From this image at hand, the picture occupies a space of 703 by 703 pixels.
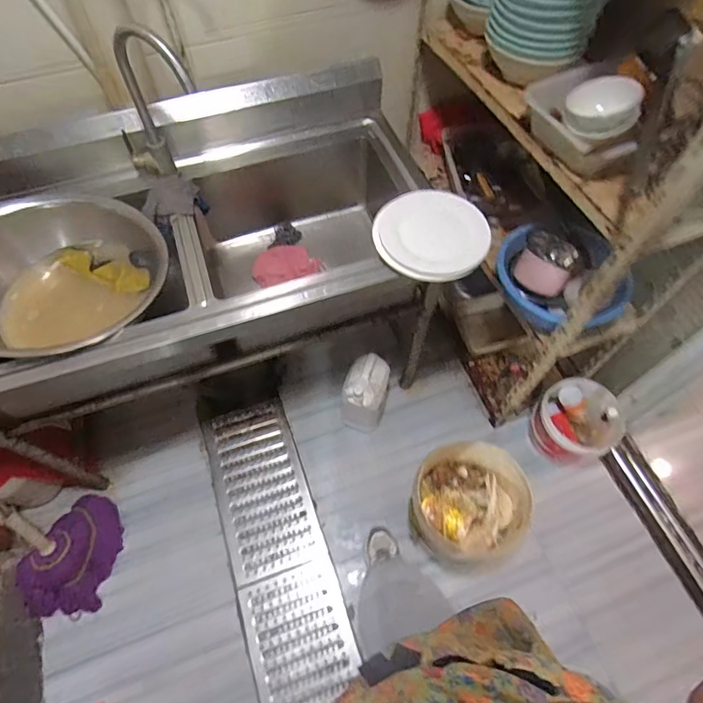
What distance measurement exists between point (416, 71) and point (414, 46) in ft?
0.284

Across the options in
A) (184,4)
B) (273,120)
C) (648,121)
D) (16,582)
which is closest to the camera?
(648,121)

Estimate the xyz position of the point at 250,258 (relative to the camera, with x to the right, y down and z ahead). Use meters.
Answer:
(-0.294, -0.268, 1.307)

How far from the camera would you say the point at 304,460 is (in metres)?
1.551

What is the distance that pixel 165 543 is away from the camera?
4.732 ft

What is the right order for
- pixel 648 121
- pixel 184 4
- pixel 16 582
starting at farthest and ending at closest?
pixel 16 582
pixel 184 4
pixel 648 121

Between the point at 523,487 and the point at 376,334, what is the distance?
69.2 cm

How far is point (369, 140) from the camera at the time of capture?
1210 millimetres

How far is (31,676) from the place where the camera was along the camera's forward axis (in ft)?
4.061

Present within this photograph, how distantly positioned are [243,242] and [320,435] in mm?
696

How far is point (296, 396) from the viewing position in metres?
1.652

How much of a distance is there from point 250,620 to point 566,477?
3.725 ft

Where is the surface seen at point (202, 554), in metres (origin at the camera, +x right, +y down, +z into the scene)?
(-0.473, 0.642, 1.419)

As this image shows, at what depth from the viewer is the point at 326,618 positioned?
4.339 feet

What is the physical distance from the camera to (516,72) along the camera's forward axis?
0.979 m

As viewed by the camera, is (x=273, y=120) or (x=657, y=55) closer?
(x=657, y=55)

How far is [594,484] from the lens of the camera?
1525 millimetres

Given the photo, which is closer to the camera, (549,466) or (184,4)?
(184,4)

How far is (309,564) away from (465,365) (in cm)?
85.8

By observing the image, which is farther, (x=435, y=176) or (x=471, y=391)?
(x=471, y=391)

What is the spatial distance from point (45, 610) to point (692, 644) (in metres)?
1.914

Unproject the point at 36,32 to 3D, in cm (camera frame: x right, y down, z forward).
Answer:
(-69.6, -70.4, 99.5)

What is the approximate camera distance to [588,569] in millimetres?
1567
